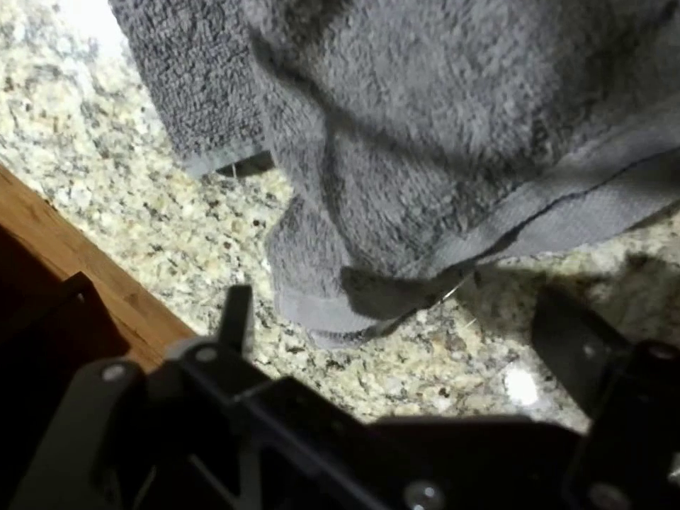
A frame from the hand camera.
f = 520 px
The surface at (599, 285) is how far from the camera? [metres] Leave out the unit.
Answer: 0.252
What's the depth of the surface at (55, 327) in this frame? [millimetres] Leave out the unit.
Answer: 1322
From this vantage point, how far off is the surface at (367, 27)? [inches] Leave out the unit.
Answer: 6.4
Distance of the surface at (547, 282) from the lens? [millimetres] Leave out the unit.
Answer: 254
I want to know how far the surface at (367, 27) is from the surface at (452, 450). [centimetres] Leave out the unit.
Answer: 12.6
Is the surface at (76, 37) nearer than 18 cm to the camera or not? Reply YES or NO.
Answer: NO
